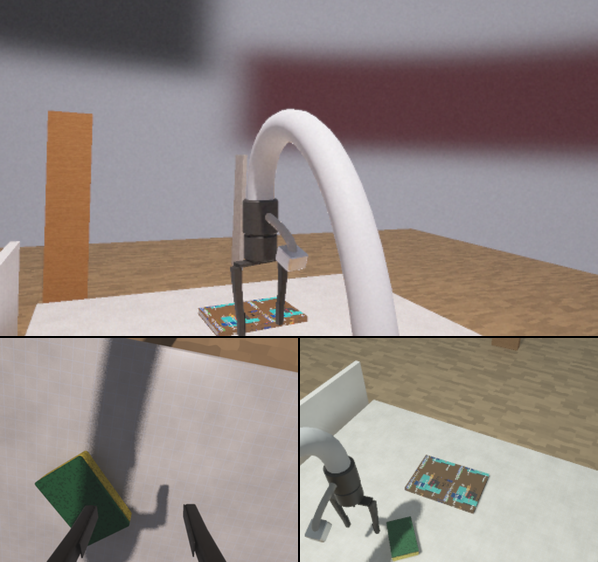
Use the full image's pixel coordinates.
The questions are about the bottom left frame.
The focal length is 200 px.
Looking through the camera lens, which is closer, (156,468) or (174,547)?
(156,468)

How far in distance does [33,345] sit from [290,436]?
0.302 m

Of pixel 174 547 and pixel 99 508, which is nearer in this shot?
pixel 99 508

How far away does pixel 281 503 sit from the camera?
25.2 centimetres

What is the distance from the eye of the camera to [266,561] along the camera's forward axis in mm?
282

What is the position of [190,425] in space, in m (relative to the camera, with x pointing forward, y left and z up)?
(0.227, -0.048, 0.028)

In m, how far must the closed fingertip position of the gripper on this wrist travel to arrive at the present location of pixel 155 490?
0.102

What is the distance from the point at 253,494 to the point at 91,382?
0.787 feet

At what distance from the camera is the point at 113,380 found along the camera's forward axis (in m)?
0.216

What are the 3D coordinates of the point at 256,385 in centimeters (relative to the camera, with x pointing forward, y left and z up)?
(21.1, -11.6, 6.9)

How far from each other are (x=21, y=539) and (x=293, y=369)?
1095 mm

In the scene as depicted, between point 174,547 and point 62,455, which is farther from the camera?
point 174,547

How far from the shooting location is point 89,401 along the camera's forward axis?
0.736ft

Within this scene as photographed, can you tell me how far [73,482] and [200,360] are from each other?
19.5 centimetres

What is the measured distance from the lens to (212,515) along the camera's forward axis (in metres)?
0.263

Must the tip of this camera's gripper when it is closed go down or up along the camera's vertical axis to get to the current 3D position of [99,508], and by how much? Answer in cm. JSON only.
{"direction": "down", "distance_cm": 2.3}

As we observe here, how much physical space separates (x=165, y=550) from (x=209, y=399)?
0.709 ft

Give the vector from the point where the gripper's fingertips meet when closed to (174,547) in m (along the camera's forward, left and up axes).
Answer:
(0.127, -0.043, -0.092)

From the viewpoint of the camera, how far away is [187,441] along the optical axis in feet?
0.765

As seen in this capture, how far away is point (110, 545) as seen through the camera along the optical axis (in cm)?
28.6

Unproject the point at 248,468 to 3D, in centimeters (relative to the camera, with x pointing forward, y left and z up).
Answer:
(24.0, -12.2, -2.3)

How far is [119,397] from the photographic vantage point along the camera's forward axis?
0.222 metres

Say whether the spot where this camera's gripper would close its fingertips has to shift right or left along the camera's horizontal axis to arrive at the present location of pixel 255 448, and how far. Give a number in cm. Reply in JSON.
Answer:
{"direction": "right", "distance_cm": 13.3}

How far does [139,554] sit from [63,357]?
276 mm

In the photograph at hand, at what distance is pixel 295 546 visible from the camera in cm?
27.2
